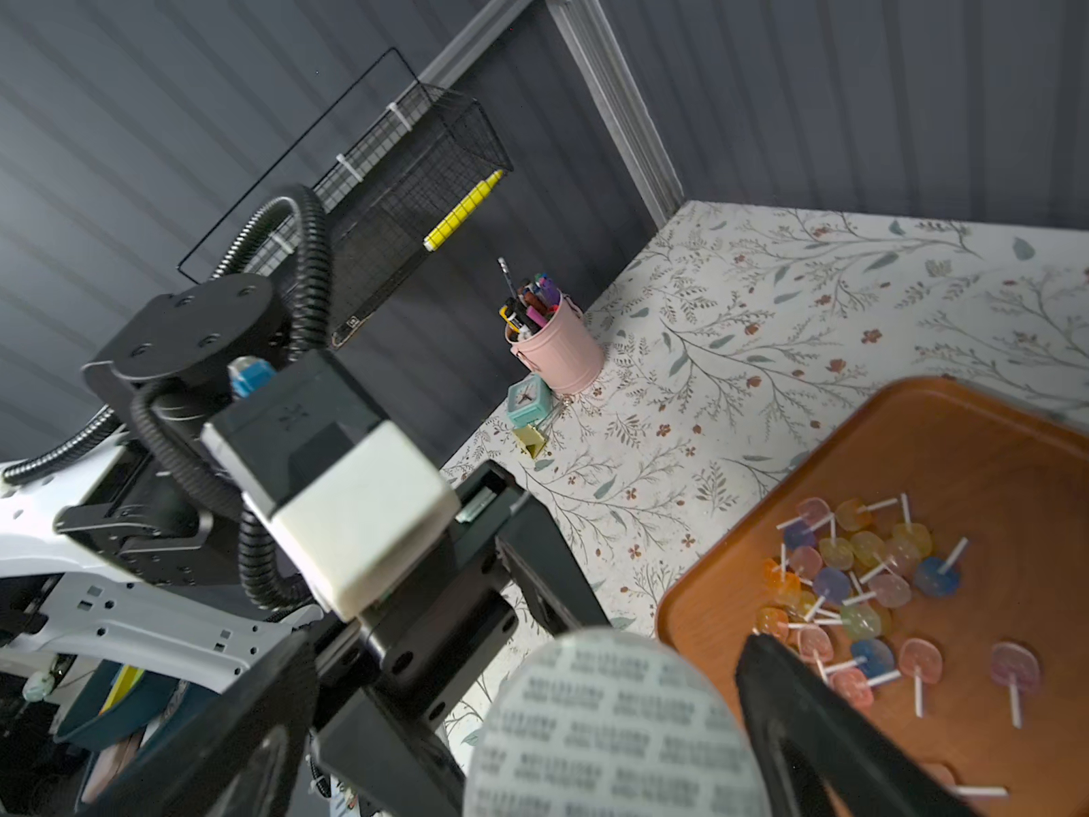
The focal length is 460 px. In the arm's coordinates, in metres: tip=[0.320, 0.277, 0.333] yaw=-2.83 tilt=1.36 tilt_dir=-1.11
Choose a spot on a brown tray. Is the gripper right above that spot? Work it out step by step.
Brown tray: at (1041, 557)
Where the gripper would land: (536, 662)
Offset right in the image ≈ 0.174 m
Offset up in the image ≈ 0.116 m
Image right, in the arm's axes = (cos(yaw), sin(yaw)) = (cos(-2.83), sin(-2.83)) = (-0.952, -0.307)
Image up, in the arm's axes = (-sin(yaw), cos(yaw)) = (0.307, -0.952)
Move = offset right * image right + offset up * image up = 0.174 * (-0.952, -0.307) + 0.116 * (0.307, -0.952) = (-0.130, -0.164) m
Goal = tip + move = (0.320, 0.277) + (-0.130, -0.164) = (0.190, 0.113) m
Distance to move = sqrt((-0.130)^2 + (-0.164)^2) = 0.209 m
Lined up (within 0.02 m)? 0.209 >= 0.02, so no
